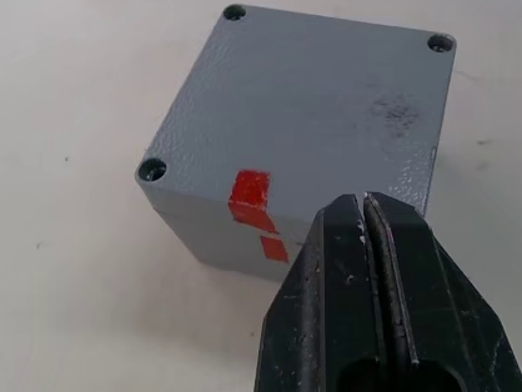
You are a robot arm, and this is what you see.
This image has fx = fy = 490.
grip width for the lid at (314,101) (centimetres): 7.5
